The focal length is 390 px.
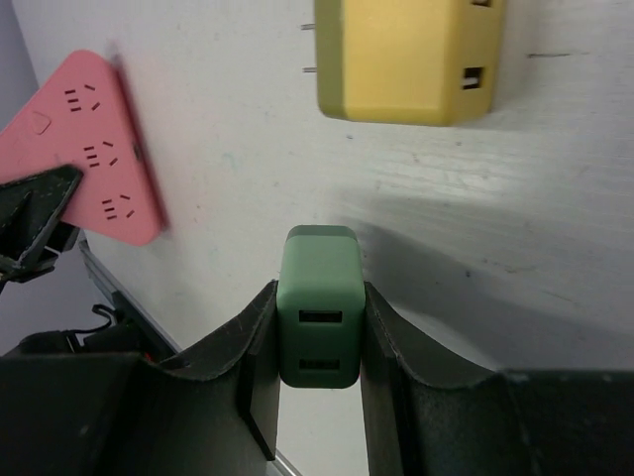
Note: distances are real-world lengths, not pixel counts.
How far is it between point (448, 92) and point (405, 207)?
0.054 meters

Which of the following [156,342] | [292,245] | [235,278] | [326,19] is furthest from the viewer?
[156,342]

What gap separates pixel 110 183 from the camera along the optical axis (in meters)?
0.300

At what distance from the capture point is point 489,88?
10.0 centimetres

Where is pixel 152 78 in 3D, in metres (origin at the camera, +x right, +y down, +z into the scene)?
(-0.118, -0.113, 0.264)

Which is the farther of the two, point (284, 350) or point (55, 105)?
point (55, 105)

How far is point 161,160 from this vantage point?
0.972 feet

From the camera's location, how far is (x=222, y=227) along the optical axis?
254mm

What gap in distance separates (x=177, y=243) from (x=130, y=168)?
70mm

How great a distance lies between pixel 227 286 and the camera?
27.8cm

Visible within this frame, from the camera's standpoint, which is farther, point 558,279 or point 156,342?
point 156,342

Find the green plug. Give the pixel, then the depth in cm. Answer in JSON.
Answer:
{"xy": [319, 266], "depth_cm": 12.2}

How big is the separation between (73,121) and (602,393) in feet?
1.128

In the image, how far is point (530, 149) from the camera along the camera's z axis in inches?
4.02

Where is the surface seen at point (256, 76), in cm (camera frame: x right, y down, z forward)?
(-3.2, -7.7, 17.9)

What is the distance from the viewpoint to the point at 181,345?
42.1 centimetres

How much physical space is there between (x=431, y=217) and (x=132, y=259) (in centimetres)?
42.9

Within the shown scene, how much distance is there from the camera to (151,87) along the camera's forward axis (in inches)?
10.64
